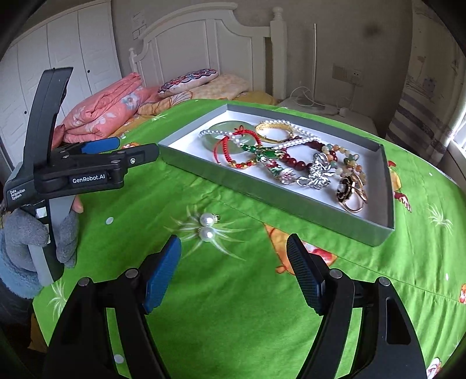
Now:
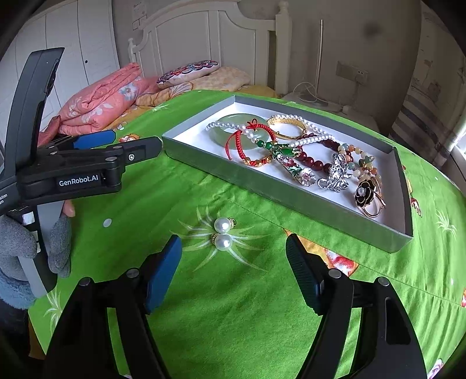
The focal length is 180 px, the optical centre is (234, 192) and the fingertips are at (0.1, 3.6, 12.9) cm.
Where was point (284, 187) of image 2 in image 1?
[266, 186]
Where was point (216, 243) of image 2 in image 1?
[201, 234]
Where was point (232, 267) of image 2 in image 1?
[213, 256]
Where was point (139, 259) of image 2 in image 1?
[137, 252]
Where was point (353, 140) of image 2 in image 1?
[339, 140]
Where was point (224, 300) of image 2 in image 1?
[205, 285]
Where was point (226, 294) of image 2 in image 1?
[207, 280]
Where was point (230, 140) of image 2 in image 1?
[218, 145]
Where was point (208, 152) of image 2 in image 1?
[198, 158]
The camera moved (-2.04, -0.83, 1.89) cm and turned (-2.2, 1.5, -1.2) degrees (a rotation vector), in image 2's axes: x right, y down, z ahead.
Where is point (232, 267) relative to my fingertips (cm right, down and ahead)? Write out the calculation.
In image 1: (213, 256)
Lens distortion: small
With the camera's turn undone = (213, 256) rotated by (2.2, -1.5, 1.2) degrees = (207, 248)
Disparity in x = 207 - 232 = -25 px
Pixels from centre = 207 - 234 = -27 px
Depth = (focal length * move right - pixels from centre * move ahead) / disparity = (180 * (-2.04) - (-27) * 1.89) / (-25) = (-367.2 - (-51.03)) / (-25) = -316.17 / (-25) = 12.6 cm
Right of the camera ~ -0.2 cm
Down from the camera ~ 5.6 cm
Offset = (right, down, depth) - fingertips = (-0.2, 5.6, 12.6) - (0.1, 3.6, 12.9) = (-0.3, 2.0, -0.3) cm
Would closing now pinch that exact spot? maybe
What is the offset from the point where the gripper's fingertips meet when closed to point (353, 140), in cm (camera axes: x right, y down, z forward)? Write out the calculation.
In image 1: (339, 140)
Lens distortion: too large to triangulate
Depth ~ 22.3 cm
Right of the camera ~ 18.2 cm
Down from the camera ~ -8.1 cm
Offset = (right, down, depth) - fingertips = (18.2, -8.1, 22.3) - (0.1, 3.6, 12.9) = (18.1, -11.7, 9.4) cm
Would closing now pinch that exact spot? no
